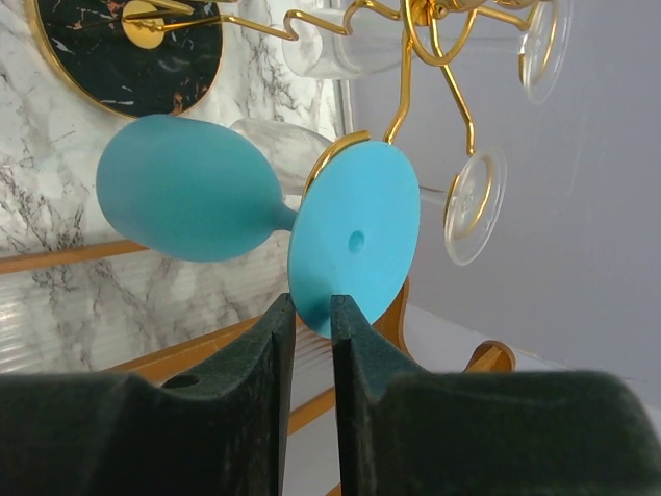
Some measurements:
The range from the camera to the spot at x=575, y=62 is thirty-nine centimetres.
The camera is separated from the spot at x=376, y=287 by seventeen centimetres.
The depth of the spot at x=123, y=316 is forty-one centimetres.
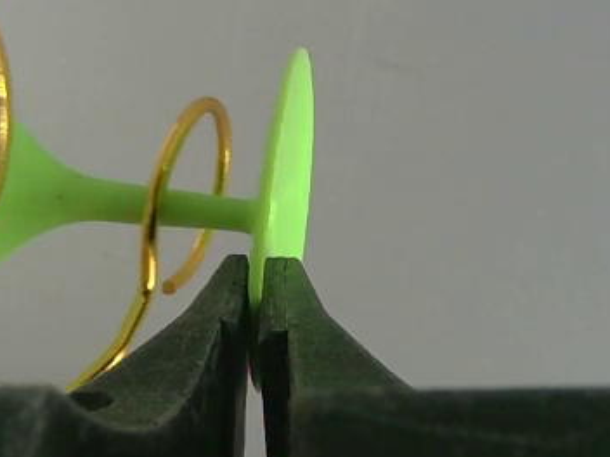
The range from the camera to the spot at x=16, y=208 is fifteen centimetres.
The camera is separated from the spot at x=527, y=70 by thirty-three centimetres.
The depth of the spot at x=113, y=118 is forty centimetres.
